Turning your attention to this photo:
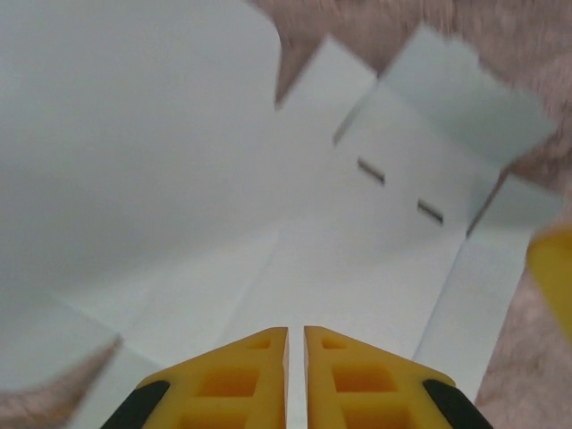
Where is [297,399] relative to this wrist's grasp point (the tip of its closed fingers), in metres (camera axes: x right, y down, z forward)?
(0.002, 0.062, 0.090)

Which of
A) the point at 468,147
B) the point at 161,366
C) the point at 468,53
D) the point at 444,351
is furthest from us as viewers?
the point at 468,147

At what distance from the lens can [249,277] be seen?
0.184 metres

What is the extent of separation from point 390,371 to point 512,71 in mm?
281

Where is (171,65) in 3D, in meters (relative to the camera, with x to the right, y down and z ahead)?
(-0.063, -0.079, 0.185)

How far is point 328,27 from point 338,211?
0.381ft

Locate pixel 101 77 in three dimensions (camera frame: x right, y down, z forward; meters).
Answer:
(-0.095, -0.069, 0.174)

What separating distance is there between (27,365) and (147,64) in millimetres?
152

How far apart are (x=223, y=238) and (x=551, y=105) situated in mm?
271

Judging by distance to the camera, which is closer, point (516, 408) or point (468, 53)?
point (468, 53)

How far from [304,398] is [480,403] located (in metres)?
0.117

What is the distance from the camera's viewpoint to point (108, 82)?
175 mm

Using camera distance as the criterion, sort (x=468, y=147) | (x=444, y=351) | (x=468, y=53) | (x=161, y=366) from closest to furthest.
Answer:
(x=161, y=366) → (x=468, y=53) → (x=444, y=351) → (x=468, y=147)

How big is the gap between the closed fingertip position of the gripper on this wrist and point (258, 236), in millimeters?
99

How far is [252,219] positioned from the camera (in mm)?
188

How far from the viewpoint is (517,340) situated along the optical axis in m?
0.230

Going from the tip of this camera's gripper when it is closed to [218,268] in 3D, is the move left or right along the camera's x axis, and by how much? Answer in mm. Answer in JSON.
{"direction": "left", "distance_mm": 38}

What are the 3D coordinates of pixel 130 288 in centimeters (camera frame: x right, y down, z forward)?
(-7.6, 3.5, 16.6)

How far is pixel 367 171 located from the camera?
213 mm

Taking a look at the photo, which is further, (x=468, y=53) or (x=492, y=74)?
(x=492, y=74)

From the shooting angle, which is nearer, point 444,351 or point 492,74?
point 444,351

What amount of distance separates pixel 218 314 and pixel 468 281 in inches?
6.24

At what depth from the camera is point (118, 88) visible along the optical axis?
17.6 cm

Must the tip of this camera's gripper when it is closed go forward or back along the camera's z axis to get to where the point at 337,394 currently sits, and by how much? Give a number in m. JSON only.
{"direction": "back", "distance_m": 0.034}

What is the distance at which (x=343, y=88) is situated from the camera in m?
0.215

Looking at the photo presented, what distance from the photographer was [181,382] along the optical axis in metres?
0.063

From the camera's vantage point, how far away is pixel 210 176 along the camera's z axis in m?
0.184
